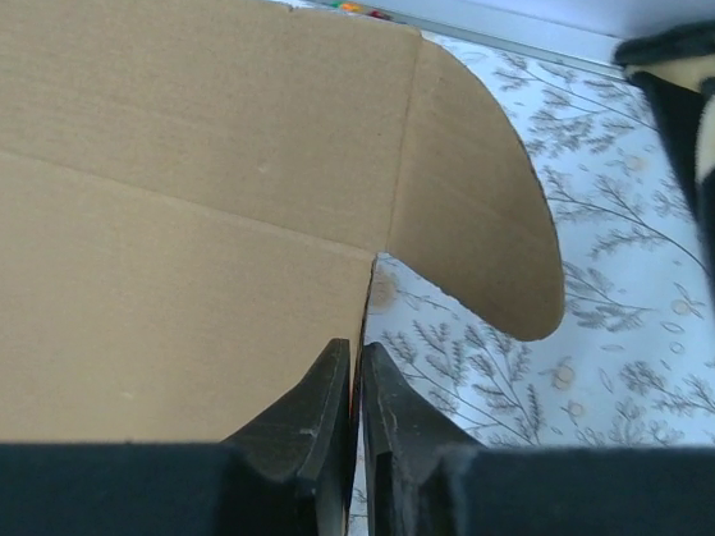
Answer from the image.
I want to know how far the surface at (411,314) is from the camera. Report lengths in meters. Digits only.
0.335
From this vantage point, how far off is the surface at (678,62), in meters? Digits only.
0.346
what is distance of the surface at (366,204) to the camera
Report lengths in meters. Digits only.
0.153
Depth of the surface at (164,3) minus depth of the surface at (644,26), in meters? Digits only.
-0.208
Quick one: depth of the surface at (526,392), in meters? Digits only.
0.309
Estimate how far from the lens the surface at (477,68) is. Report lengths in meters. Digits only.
0.369
